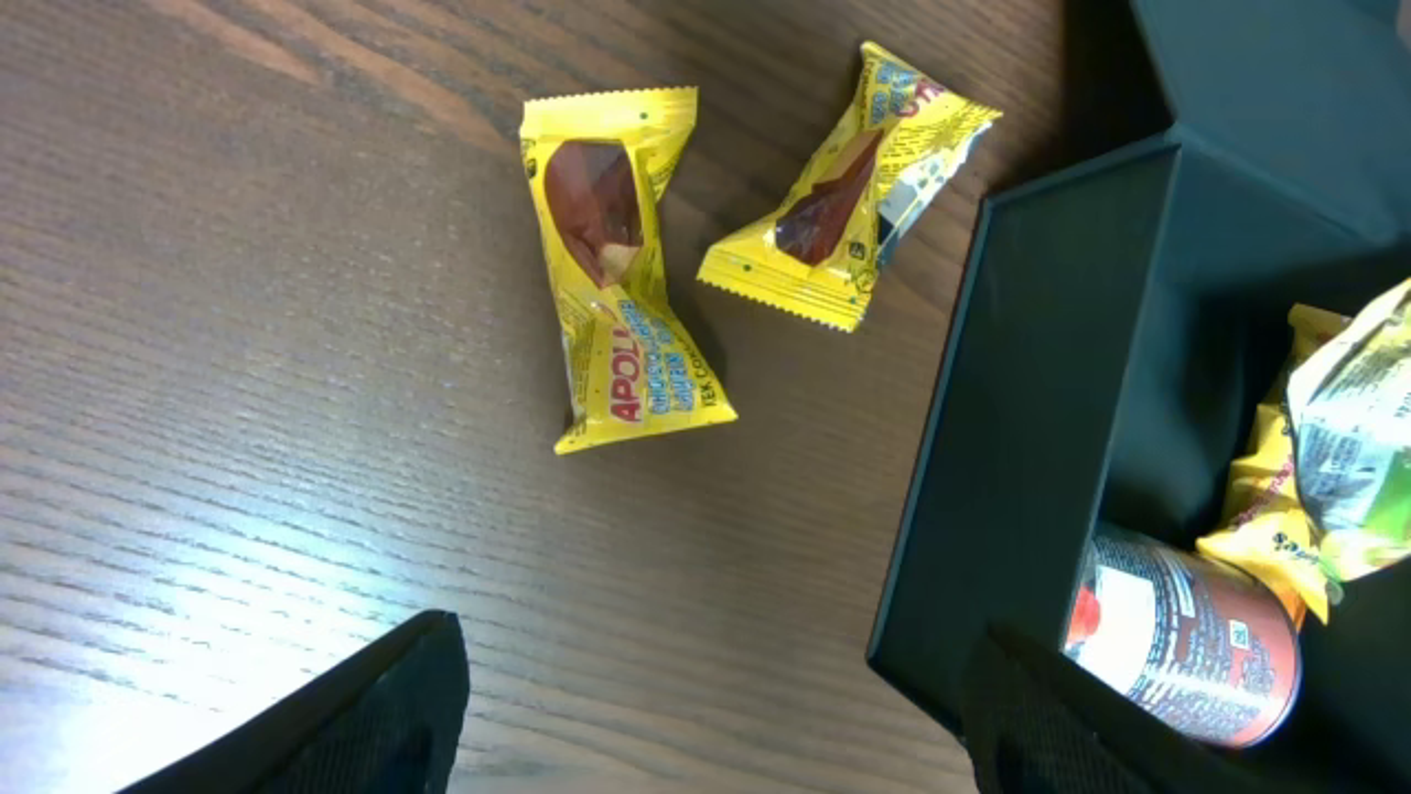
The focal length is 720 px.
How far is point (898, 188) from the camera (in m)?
0.25
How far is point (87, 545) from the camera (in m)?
0.19
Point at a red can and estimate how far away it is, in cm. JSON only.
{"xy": [1182, 636], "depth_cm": 21.5}
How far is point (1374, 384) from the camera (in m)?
0.22
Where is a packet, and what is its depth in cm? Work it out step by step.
Location: (600, 140)
Endpoints: (605, 94), (645, 436)
Size in pixels = √((645 − 605)² + (436 − 94)²) = 344 px
Actual size ≈ 10.2 cm
Distance from the camera = focal length × actual size / size in pixels = 720 × 10.2 / 344 = 21.3 cm
